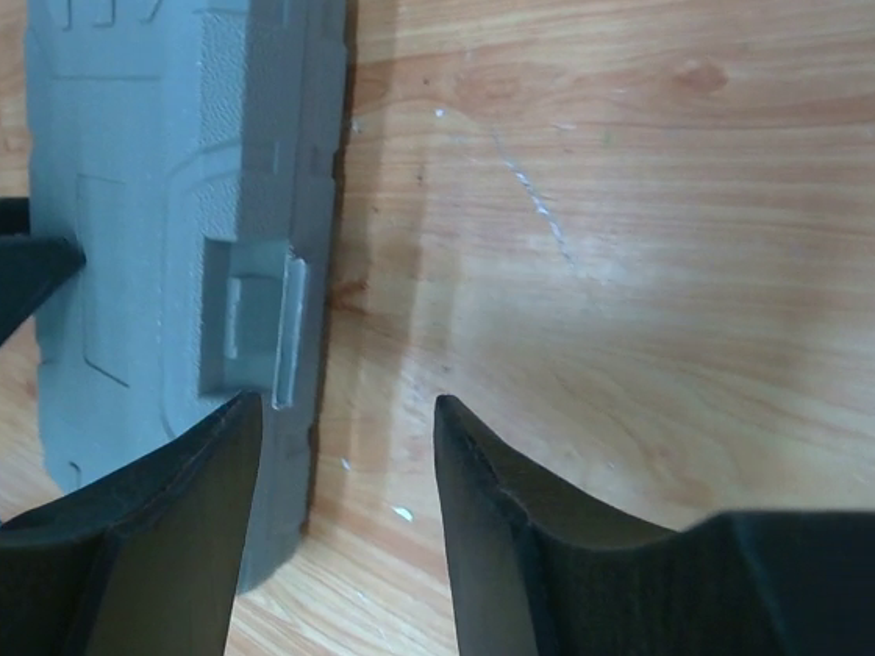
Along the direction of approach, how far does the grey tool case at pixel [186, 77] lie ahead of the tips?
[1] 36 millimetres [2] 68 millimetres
[2] 68 millimetres
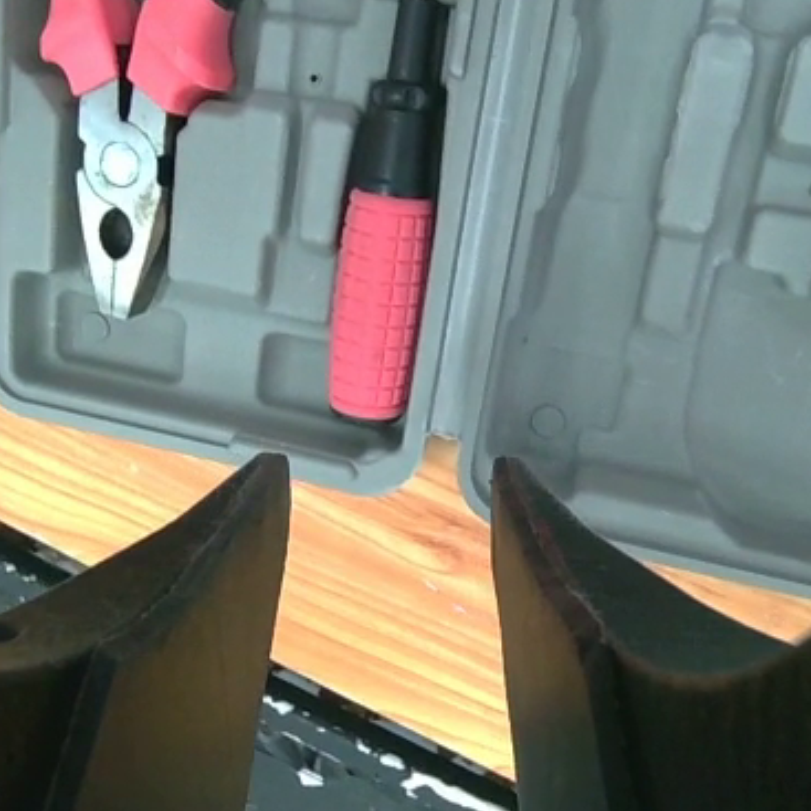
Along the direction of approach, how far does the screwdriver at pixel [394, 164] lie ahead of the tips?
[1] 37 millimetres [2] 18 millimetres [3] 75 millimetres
[3] 75 millimetres
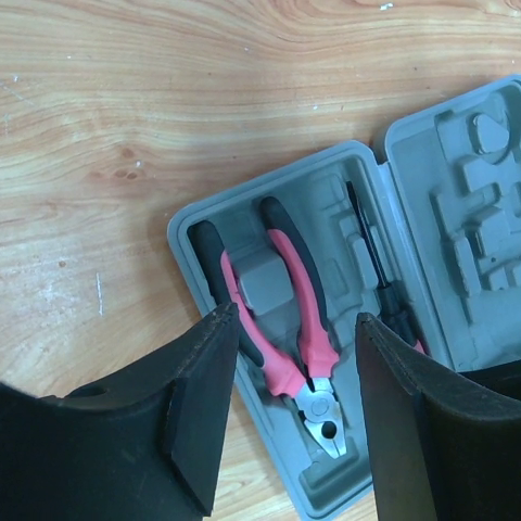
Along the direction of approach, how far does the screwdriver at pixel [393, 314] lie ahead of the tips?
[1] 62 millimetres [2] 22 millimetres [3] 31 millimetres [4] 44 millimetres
[1] 62 millimetres
